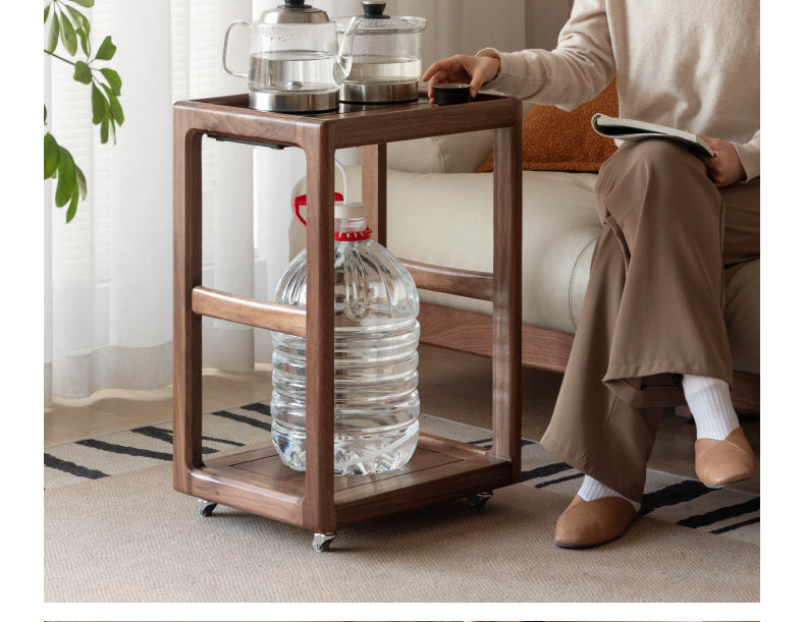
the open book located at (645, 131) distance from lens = 2.7 meters
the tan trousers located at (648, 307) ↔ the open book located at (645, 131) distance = 0.3 meters
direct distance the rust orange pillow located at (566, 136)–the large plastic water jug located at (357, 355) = 1.0 meters
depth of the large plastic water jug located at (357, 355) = 2.8 meters
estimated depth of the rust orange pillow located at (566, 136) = 3.6 meters
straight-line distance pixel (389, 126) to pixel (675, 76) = 0.6 meters
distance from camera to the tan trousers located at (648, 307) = 2.7 meters
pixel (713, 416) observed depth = 2.7 meters
